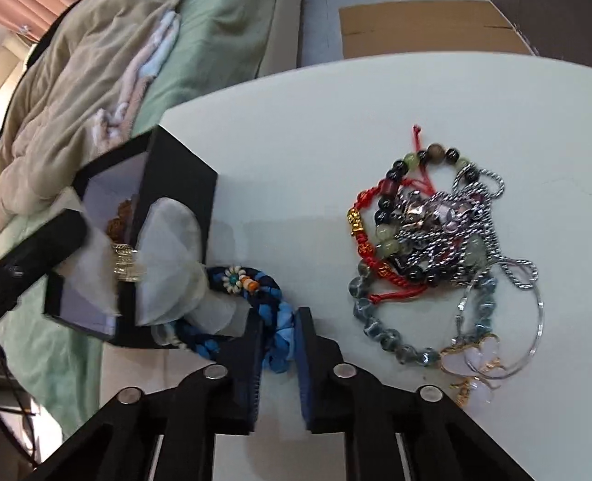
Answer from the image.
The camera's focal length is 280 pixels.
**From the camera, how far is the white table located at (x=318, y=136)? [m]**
0.163 m, roughly.

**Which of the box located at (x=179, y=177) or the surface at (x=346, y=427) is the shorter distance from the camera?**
The closer one is the surface at (x=346, y=427).

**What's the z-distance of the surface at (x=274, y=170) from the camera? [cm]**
Approximately 16.7 cm.

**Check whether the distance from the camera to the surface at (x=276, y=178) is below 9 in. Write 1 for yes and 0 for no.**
1

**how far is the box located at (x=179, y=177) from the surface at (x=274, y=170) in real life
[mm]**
It comes to 56 mm.

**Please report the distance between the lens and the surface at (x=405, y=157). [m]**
The surface at (x=405, y=157) sits about 0.132 m away.

